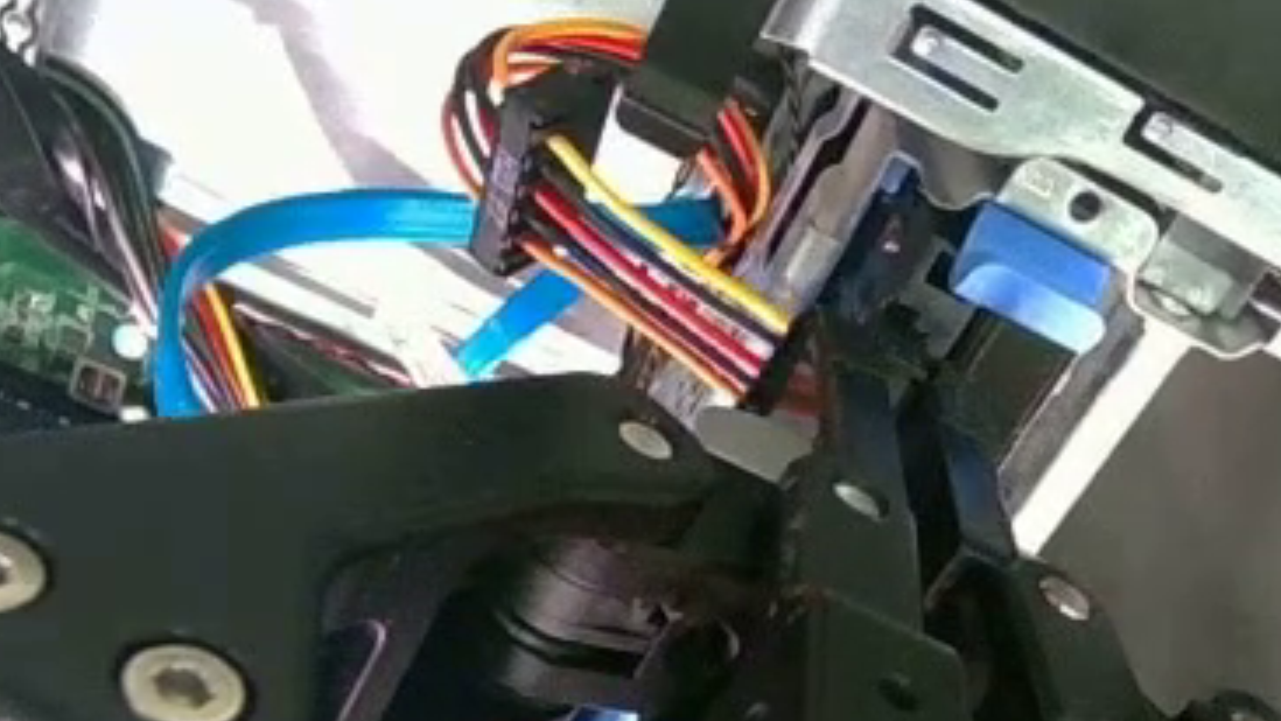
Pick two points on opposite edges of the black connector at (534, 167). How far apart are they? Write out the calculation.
Physical size ≈ 2.5 cm
Edges: (500, 270), (569, 64)
Apparent size = √((569 - 500)² + (270 - 64)²) = 217 px
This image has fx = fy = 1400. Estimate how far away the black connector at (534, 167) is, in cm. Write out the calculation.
Distance from the camera = focal length × physical size / apparent size = 1400 × 2.5 / 217 = 16.1 cm
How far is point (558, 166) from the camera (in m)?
0.157
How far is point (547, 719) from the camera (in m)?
0.108
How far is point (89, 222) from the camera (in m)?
0.233
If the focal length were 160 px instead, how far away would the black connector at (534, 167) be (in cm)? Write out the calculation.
Distance from the camera = focal length × physical size / apparent size = 160 × 2.5 / 217 = 1.8 cm
